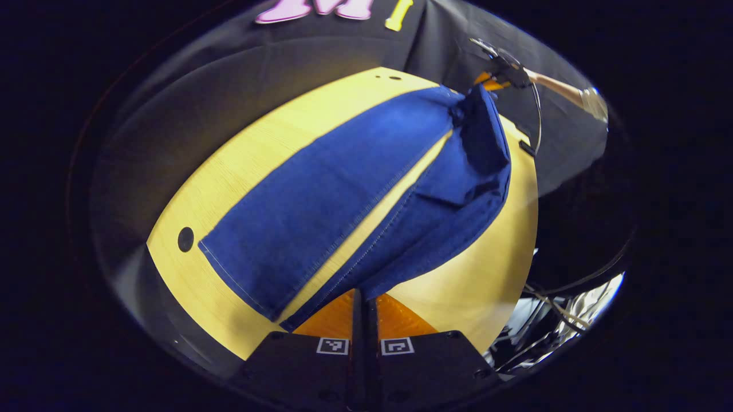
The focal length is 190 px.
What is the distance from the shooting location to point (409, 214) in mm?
293

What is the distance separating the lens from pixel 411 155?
351 millimetres

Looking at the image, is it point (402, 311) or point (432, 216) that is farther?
point (432, 216)

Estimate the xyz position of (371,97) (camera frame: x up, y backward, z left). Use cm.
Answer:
(38.4, -45.4, -1.5)

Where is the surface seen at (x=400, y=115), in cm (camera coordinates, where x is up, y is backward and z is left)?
(27.9, -41.1, -8.8)

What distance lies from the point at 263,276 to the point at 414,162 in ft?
1.140

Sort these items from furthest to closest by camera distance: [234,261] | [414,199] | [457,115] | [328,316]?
1. [457,115]
2. [414,199]
3. [234,261]
4. [328,316]

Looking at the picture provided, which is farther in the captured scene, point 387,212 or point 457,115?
point 457,115

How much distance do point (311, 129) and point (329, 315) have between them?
1.315ft

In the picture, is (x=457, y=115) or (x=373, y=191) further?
(x=457, y=115)

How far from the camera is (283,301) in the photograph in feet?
0.676

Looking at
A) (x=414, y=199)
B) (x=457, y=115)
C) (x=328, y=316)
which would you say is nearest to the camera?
(x=328, y=316)

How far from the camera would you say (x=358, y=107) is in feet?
1.377

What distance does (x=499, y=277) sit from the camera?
0.847ft

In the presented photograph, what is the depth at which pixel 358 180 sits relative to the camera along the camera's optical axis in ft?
1.014

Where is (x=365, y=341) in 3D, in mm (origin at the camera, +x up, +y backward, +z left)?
(-70, -65, 0)

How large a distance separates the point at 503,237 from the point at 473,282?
131 millimetres

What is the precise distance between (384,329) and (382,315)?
0.062ft

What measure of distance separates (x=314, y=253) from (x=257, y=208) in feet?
0.417

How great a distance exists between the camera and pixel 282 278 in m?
0.222

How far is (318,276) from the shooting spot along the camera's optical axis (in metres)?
0.233

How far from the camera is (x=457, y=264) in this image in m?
0.266

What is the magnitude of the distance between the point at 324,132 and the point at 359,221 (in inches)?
9.48
